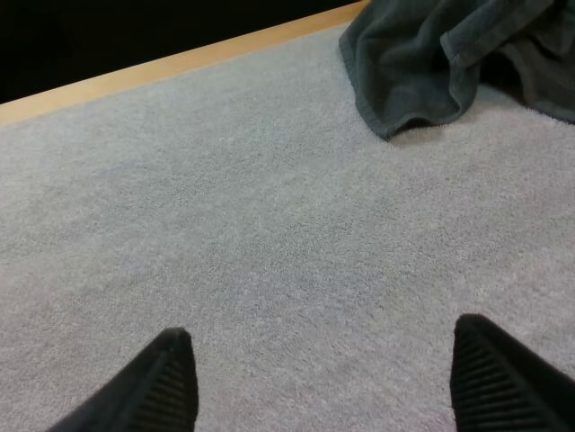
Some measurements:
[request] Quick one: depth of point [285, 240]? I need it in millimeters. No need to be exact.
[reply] Looks like 439 millimetres.
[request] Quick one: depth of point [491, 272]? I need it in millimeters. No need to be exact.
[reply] Looks like 395 millimetres.
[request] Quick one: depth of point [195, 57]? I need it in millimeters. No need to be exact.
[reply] Looks like 664 millimetres.
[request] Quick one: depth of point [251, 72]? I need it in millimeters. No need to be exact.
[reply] Looks like 625 millimetres.
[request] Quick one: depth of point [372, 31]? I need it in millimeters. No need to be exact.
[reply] Looks like 582 millimetres.
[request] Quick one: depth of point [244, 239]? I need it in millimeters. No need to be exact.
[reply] Looks like 444 millimetres.
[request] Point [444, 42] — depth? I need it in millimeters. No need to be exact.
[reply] That's 528 millimetres.
